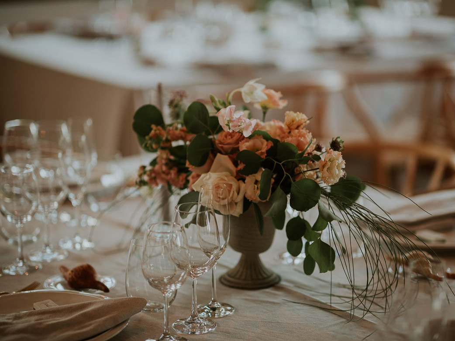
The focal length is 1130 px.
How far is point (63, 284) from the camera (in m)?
2.008
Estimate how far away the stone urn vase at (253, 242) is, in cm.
199.3
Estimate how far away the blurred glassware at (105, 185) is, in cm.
247.0
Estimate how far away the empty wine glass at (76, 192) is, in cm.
229.2
